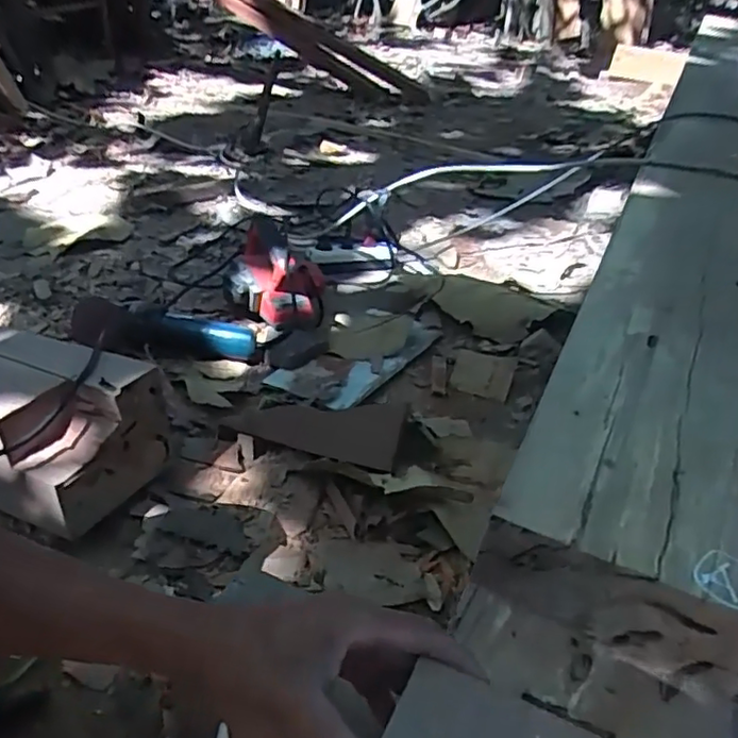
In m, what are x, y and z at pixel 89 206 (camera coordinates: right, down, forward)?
(-0.700, -0.400, 1.575)

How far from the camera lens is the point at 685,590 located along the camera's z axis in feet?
1.220

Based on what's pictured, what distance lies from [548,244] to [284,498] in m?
1.008

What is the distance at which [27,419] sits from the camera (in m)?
0.626

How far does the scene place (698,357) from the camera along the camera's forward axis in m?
0.599

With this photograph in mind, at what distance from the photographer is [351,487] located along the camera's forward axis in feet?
2.560

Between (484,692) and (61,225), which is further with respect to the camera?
(61,225)

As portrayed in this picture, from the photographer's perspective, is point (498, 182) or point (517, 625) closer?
point (517, 625)

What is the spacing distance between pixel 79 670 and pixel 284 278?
25.97 inches

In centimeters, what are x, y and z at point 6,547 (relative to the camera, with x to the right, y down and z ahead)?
(-19.6, 9.6, 32.1)

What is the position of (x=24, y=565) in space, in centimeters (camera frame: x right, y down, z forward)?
(-18.4, 10.4, 31.7)

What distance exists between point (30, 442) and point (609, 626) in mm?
565

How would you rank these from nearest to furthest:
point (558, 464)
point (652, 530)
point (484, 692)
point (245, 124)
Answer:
point (484, 692) → point (652, 530) → point (558, 464) → point (245, 124)

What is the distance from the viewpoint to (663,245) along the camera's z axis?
2.660 feet

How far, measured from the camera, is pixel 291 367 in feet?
3.332

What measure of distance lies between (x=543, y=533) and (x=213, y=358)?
0.720 meters

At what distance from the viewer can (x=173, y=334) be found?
994 millimetres

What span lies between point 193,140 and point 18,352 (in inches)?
57.83

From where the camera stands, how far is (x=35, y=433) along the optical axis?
637 millimetres

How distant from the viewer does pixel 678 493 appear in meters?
0.442

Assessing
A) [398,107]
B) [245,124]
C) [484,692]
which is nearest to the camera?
[484,692]

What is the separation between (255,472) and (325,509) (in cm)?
11.0

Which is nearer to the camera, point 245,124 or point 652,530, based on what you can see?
point 652,530
